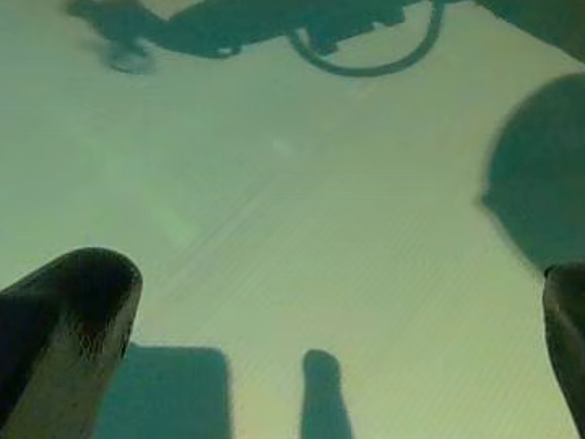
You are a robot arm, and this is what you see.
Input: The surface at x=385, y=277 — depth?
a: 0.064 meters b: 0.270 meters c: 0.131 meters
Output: b
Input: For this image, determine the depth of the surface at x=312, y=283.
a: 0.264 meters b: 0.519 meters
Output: a
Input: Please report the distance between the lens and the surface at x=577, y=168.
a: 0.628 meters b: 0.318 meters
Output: b
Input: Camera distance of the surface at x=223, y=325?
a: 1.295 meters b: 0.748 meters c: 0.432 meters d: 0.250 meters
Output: d
